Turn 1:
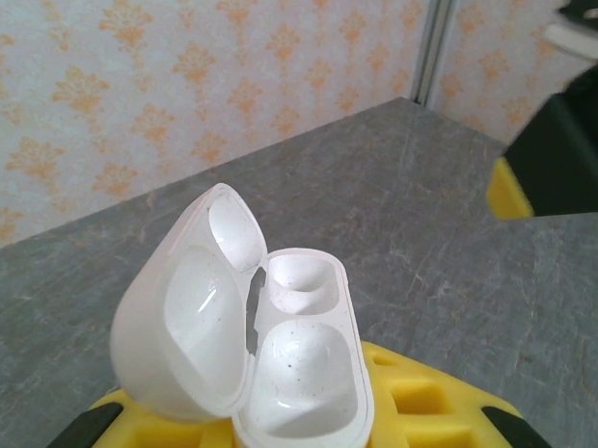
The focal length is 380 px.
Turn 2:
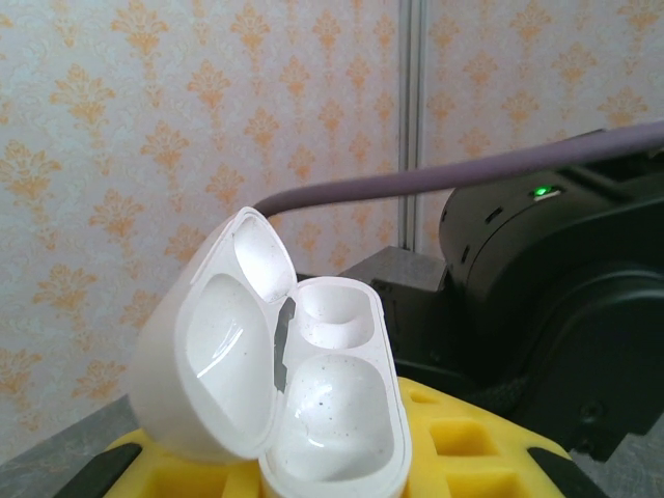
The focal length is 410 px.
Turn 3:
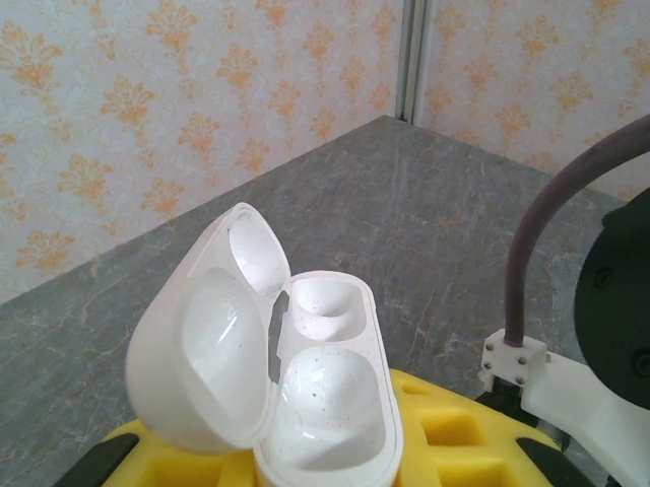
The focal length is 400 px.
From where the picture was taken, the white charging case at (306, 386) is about 72 mm away.
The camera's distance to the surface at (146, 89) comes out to 438 mm.
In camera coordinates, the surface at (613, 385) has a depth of 94 mm.
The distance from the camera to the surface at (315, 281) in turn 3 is 97 mm.
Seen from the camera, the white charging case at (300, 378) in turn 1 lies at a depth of 66 mm.
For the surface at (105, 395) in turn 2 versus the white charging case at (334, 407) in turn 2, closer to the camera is the white charging case at (334, 407) in turn 2.
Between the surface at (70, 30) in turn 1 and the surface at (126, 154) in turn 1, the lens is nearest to the surface at (70, 30) in turn 1.
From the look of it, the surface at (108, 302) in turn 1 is 406 mm from the camera.
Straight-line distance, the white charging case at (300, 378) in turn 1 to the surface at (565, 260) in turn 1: 510 mm.
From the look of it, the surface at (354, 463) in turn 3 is 61 mm from the camera.
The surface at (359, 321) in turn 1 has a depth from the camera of 393 mm.
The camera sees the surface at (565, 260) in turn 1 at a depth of 459 mm.
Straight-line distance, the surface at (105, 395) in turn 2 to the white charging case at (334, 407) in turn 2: 520 mm.
